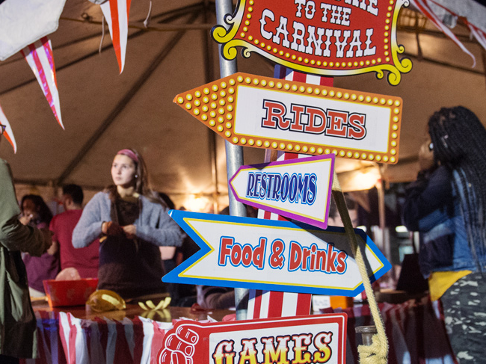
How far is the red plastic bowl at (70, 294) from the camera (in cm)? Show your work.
Edge pixels: (45, 290), (96, 288)
Real size ≈ 29.7 cm
Size in pixels = √((96 - 45)² + (290 - 288)²) = 51 px
Focal length ≈ 520 px
Depth = focal length × real size / size in pixels = 520 × 29.7 / 51 = 302.8 cm
